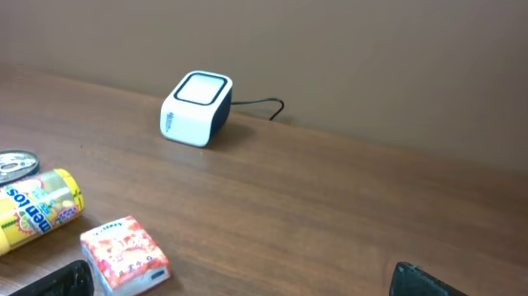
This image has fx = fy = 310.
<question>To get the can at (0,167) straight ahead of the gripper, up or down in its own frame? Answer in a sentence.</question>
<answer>In the gripper's frame, the vertical direction toward the can at (0,167) is down.</answer>
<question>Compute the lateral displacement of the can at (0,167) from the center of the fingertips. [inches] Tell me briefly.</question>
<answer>Probably 11.0 inches to the left.</answer>
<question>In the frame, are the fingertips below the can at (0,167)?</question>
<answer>Yes.</answer>
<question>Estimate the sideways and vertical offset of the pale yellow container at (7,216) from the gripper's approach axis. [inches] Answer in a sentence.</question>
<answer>Go 8.2 inches to the left and 3.3 inches down.</answer>
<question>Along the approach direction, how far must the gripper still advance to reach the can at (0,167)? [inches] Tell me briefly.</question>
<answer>Estimated 9.6 inches.</answer>
